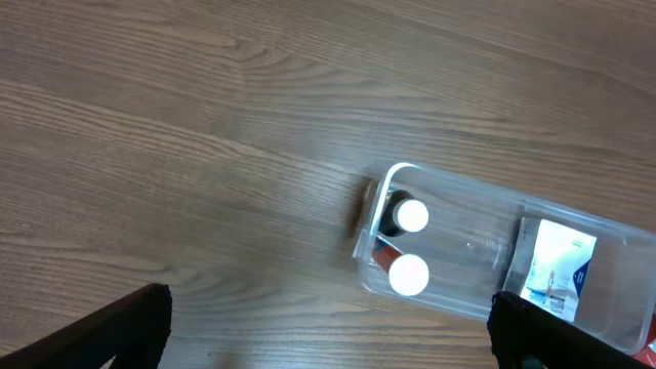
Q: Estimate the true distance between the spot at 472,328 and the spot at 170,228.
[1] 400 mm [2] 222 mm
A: [1] 400 mm
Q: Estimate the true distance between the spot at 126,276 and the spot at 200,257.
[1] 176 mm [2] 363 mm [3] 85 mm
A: [3] 85 mm
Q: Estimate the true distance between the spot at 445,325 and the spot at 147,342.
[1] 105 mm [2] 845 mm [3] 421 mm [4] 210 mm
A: [3] 421 mm
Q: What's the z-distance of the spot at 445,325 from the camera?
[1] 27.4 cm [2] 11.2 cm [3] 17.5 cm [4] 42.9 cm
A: [4] 42.9 cm
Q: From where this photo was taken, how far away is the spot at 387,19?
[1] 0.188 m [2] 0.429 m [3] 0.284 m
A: [2] 0.429 m
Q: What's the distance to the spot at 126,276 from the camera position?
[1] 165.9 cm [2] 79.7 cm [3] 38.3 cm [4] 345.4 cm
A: [3] 38.3 cm
